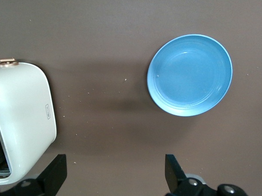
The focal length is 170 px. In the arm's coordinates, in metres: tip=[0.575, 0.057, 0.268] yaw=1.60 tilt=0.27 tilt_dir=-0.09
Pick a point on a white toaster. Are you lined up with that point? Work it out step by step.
White toaster: at (20, 118)
Where the gripper would land: (126, 80)
Offset right in the image ~ -0.192 m
Offset up in the image ~ -0.030 m
Image right, in the arm's axes = (cos(yaw), sin(yaw)) = (cos(1.60), sin(1.60)) = (-0.029, 1.000)
Image up, in the arm's axes = (-sin(yaw), cos(yaw)) = (-1.000, -0.029)
Move = offset right * image right + offset up * image up = -0.192 * (-0.029, 1.000) + (-0.030) * (-1.000, -0.029) = (0.036, -0.191) m
Goal = tip + move = (0.575, 0.057) + (0.036, -0.191) = (0.611, -0.134) m
Length of the move = sqrt(0.036**2 + (-0.191)**2) = 0.194 m
Lined up (within 0.02 m)? 0.194 >= 0.02, so no
